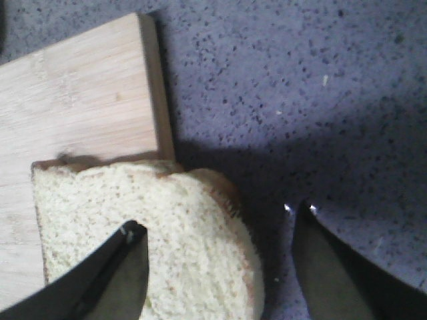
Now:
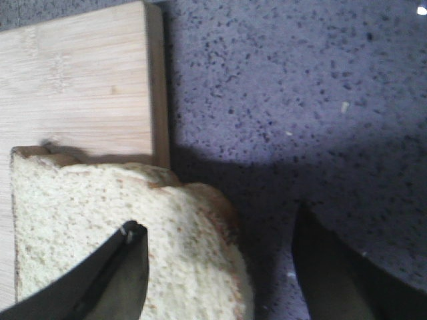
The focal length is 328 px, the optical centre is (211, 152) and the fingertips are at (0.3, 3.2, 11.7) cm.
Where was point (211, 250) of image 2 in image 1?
[217, 225]
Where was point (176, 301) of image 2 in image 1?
[192, 279]
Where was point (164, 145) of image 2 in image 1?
[168, 141]
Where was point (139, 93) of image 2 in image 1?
[141, 95]
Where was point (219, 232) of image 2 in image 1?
[223, 207]
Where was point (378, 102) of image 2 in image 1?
[355, 70]
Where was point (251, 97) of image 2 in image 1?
[241, 84]
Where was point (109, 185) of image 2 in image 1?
[122, 181]
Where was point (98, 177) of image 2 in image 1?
[111, 176]
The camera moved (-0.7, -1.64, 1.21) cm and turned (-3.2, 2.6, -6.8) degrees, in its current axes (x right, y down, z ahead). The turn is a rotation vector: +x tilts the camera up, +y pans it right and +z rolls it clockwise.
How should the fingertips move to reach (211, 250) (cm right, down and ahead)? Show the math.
In image 1: (217, 225)
Lens distortion: small
Corrected for the turn = (217, 225) rotated by (3.2, -2.6, 6.8) degrees = (195, 205)
Shift in y = 205 - 250 = -45 px
Pixels from centre = 205 - 152 = 53 px
Depth = (focal length × move down - pixels from centre × move ahead) / shift = (328 × (-1.64) - 53 × 1.21) / (-45) = (-537.92 - 64.13) / (-45) = -602.05 / (-45) = 13.4 cm
Right of the camera = (x - centre x) × depth / focal length = (211 - 211) × 13.4 / 328 = 0.0 cm
Down from the camera = (y - centre y) × depth / focal length = (250 - 152) × 13.4 / 328 = 4.0 cm
Offset = (right, down, depth) - fingertips = (0.0, 4.0, 13.4) - (0.3, 3.2, 11.7) = (-0.3, 0.8, 1.7) cm
Is that point where the fingertips would close? maybe
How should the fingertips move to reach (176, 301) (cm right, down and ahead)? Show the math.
In image 1: (192, 279)
Lens distortion: small
Corrected for the turn = (192, 279) rotated by (3.2, -2.6, 6.8) degrees = (164, 255)
Shift in y = 255 - 301 = -46 px
Pixels from centre = 255 - 152 = 103 px
Depth = (focal length × move down - pixels from centre × move ahead) / shift = (328 × (-1.64) - 103 × 1.21) / (-46) = (-537.92 - 124.63) / (-46) = -662.55 / (-46) = 14.4 cm
Right of the camera = (x - centre x) × depth / focal length = (176 - 211) × 14.4 / 328 = -1.5 cm
Down from the camera = (y - centre y) × depth / focal length = (301 - 152) × 14.4 / 328 = 6.5 cm
Offset = (right, down, depth) - fingertips = (-1.5, 6.5, 14.4) - (0.3, 3.2, 11.7) = (-1.8, 3.3, 2.7) cm
Is that point where the fingertips would close? no
